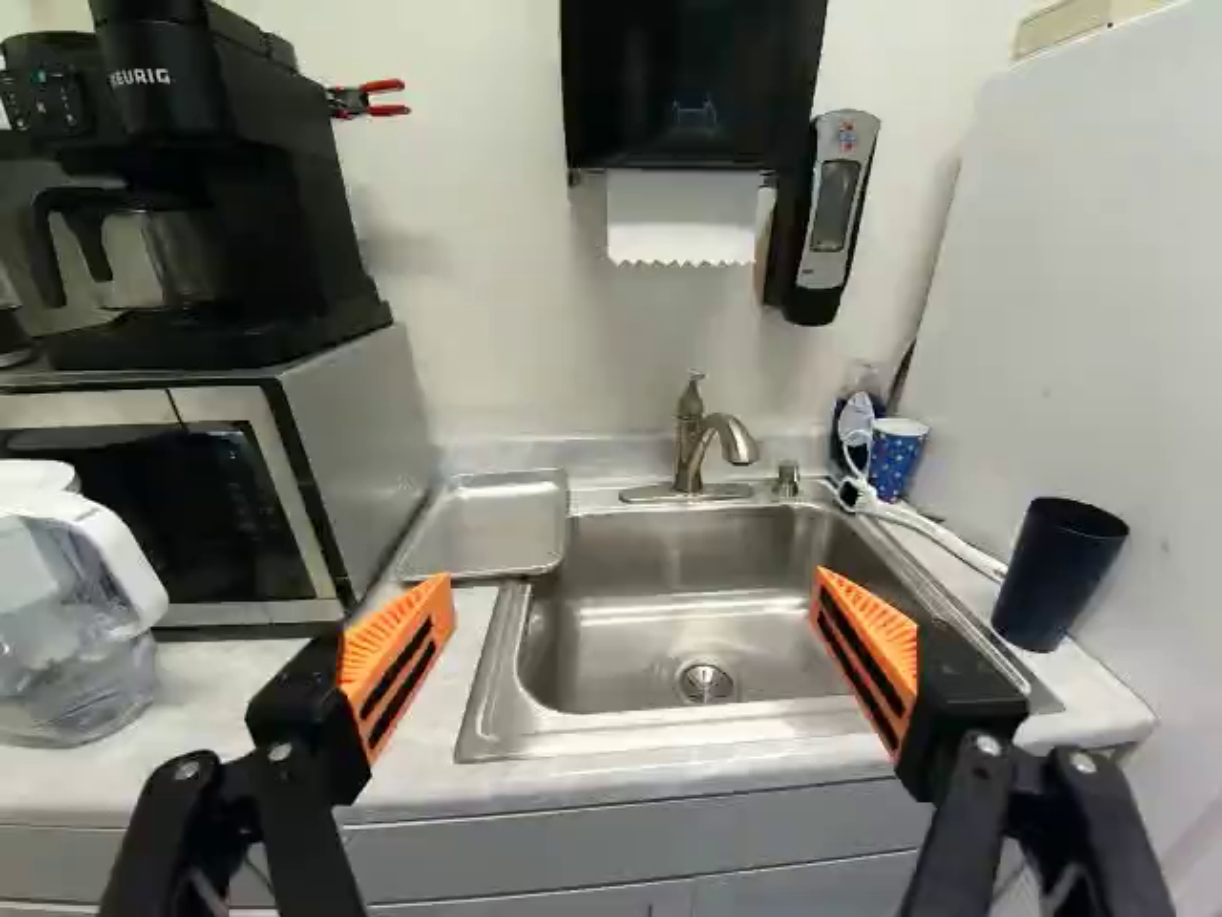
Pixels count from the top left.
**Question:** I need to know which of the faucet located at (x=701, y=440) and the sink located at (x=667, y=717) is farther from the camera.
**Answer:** the faucet

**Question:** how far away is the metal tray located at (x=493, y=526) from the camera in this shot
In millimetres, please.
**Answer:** 782 millimetres

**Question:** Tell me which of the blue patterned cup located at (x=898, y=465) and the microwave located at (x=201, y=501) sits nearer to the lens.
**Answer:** the microwave

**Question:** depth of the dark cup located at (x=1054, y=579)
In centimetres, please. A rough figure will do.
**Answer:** 49 centimetres

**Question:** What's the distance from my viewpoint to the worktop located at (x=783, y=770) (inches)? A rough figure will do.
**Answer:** 17 inches

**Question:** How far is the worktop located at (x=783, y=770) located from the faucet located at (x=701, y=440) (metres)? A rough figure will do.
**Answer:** 0.48 metres

